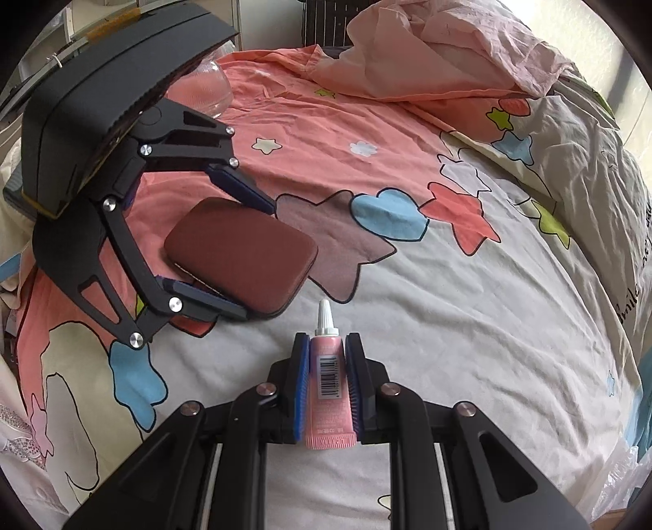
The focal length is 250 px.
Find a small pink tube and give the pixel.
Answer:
[329,387]

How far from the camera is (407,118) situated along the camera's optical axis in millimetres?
270

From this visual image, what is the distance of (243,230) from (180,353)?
0.09 m

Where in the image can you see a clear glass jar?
(212, 86)

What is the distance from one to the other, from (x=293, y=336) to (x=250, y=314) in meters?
0.03

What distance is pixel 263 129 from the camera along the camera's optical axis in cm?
23.7

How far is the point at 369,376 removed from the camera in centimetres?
8.9

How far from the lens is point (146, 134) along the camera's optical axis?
0.09 metres

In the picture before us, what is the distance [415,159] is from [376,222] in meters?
0.11

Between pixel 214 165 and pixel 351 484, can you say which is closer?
pixel 351 484

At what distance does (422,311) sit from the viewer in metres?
0.15

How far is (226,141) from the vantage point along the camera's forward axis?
147 millimetres

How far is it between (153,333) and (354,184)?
0.595ft

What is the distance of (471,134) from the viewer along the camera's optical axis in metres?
0.25

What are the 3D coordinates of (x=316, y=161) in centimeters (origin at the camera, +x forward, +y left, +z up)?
(21.2, 0.9, 10.8)

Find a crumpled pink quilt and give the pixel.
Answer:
(428, 53)

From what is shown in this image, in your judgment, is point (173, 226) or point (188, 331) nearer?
point (188, 331)

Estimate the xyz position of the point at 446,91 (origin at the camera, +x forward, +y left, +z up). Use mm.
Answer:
(237, -161, 252)

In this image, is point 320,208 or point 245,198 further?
point 320,208

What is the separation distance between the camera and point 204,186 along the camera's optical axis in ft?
0.63
